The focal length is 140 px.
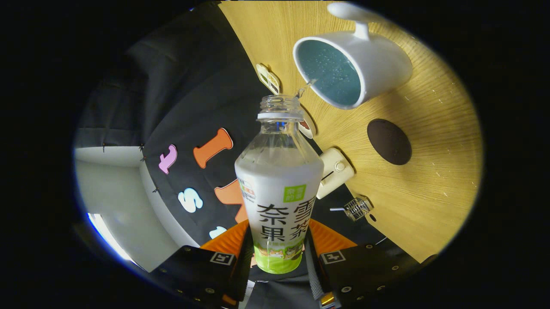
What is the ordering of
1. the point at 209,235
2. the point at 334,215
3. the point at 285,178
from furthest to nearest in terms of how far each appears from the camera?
the point at 209,235 > the point at 334,215 > the point at 285,178

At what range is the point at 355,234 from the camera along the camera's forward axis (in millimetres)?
684

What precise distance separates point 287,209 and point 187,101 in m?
1.142

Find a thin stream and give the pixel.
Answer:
(303,88)

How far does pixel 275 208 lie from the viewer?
0.079 m

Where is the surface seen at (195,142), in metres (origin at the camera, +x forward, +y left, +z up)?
(0.813, 0.554, 0.132)

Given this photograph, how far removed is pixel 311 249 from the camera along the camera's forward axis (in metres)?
0.080

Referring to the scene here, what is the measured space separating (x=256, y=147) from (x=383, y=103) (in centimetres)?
17.7

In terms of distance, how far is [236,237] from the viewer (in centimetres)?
9.5

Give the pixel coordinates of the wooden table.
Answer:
(429, 141)

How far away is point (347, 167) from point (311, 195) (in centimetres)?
35.3

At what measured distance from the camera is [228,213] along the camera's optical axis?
77.9 centimetres

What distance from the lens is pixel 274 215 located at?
82mm

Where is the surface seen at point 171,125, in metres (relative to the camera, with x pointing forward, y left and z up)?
(0.856, 0.863, 0.314)

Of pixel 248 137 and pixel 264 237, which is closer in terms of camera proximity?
pixel 264 237

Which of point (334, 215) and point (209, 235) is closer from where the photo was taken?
point (334, 215)

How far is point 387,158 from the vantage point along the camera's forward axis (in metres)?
0.196

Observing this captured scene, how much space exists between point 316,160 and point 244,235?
9.1cm

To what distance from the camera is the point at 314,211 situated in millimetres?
722
